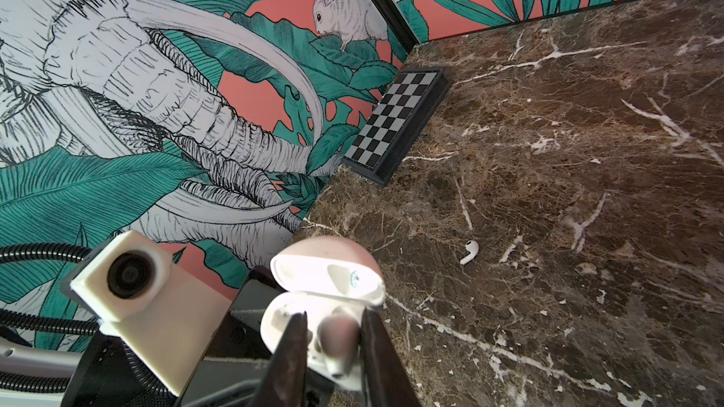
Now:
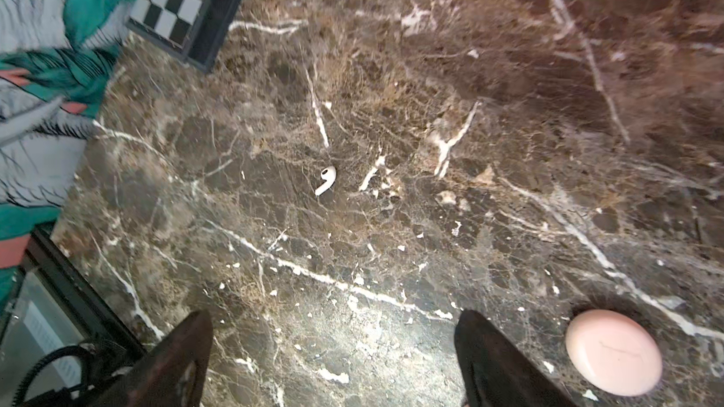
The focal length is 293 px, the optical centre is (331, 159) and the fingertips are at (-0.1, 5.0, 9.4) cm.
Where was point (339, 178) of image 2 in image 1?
[481, 252]
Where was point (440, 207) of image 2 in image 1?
[580, 276]
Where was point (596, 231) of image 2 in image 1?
out of view
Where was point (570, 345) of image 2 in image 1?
out of view
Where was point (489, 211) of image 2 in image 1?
[635, 280]
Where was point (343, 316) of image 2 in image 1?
[485, 376]
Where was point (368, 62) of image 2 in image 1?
[505, 172]
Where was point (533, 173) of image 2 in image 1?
[678, 247]
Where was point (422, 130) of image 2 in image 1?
[556, 215]
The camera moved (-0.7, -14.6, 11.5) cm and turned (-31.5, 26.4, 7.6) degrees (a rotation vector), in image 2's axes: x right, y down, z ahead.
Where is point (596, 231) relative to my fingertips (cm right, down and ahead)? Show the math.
Same point in image 1: out of view, so can't triangulate
Depth ≈ 22.0 cm
Right of the camera ≈ 20.0 cm
Down from the camera ≈ 5.0 cm
From the fingertips = (right, down, depth) - fingertips = (20.0, 5.0, 22.0) - (-0.1, 5.0, 9.4) = (20.1, 0.0, 12.6) cm
If I closed now, would that point be between the fingertips? no
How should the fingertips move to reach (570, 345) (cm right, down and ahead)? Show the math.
Same point in image 1: out of view, so can't triangulate
Depth ≈ 21.0 cm
Right of the camera ≈ 17.2 cm
Down from the camera ≈ 12.5 cm
From the fingertips = (right, down, depth) - fingertips = (17.2, 12.5, 21.0) - (-0.1, 5.0, 9.4) = (17.3, 7.5, 11.6) cm
If I closed now, would that point be between the fingertips? no
